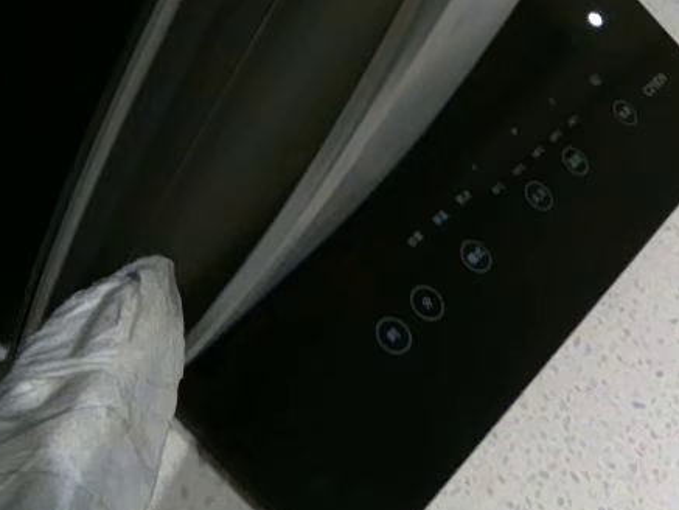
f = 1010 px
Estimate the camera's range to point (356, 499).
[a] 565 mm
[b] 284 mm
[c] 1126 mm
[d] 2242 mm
[b]
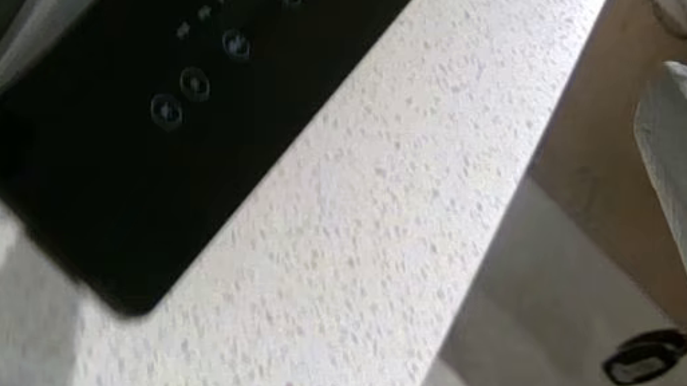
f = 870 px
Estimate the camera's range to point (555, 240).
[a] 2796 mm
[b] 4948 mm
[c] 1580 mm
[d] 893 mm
[c]
